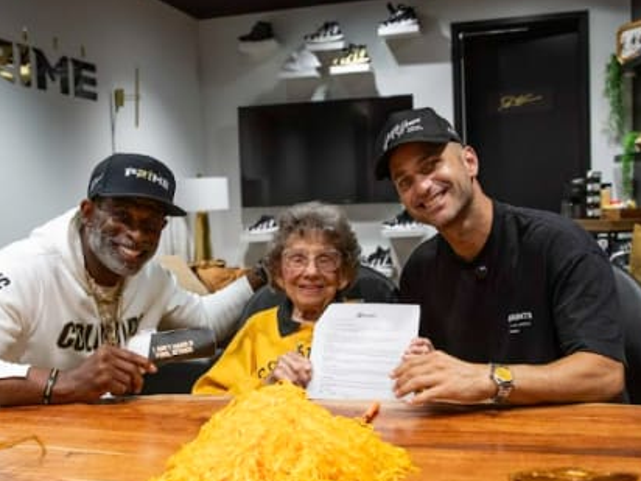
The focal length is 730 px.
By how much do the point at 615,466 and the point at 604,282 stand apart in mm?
715

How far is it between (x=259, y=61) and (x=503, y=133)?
2.49m

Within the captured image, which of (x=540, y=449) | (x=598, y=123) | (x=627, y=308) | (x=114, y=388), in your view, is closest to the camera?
(x=540, y=449)

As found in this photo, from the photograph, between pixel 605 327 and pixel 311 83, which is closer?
pixel 605 327

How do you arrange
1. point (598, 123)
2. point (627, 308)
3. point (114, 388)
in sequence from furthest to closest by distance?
point (598, 123) → point (627, 308) → point (114, 388)

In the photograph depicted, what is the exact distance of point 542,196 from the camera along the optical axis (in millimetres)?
6960

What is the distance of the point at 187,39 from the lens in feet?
23.5

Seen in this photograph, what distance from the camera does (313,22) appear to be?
23.4ft

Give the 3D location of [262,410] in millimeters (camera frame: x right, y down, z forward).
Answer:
(-89, 256, 1093)

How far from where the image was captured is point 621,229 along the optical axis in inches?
216

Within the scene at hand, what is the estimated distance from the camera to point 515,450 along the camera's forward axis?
1.19 metres

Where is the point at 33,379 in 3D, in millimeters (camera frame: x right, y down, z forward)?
(-627, 302, 1552)

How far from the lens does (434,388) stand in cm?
141

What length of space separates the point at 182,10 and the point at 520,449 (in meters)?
6.53

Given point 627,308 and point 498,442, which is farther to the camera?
point 627,308

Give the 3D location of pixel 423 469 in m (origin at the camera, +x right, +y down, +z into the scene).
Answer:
(0.16, 0.35, 1.11)

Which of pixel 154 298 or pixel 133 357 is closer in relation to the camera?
pixel 133 357

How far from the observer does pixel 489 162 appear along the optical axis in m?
7.10

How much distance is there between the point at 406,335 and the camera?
1.57m

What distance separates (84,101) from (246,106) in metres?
2.31

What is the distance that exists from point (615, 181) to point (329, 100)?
2697 millimetres

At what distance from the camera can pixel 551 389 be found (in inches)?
58.1

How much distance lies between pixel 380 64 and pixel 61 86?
3224mm
